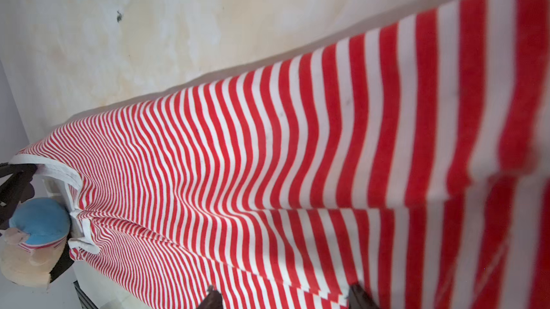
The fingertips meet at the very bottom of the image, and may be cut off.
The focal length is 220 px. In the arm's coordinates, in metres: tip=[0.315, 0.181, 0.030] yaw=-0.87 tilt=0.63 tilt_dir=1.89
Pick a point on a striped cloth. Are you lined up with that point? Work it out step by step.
Striped cloth: at (395, 161)
Going straight down, the gripper lands at: (306, 281)
Offset right in the picture ≈ 0.034 m
Offset up in the picture ≈ 0.060 m
Picture right, in the arm's axes = (cos(yaw), sin(yaw)) = (cos(-0.87), sin(-0.87)) = (0.645, -0.764)
Picture up, in the arm's axes = (-sin(yaw), cos(yaw)) = (0.764, 0.645)
Move = offset right × picture right + offset up × picture up = 0.034 × (0.645, -0.764) + 0.060 × (0.764, 0.645) = (0.068, 0.013) m
Goal = tip + move = (0.315, 0.181) + (0.068, 0.013) = (0.383, 0.194) m
Length of the move = √(0.068² + 0.013²) = 0.069 m
Lined up (within 0.02 m)? 0.069 ≥ 0.02, so no
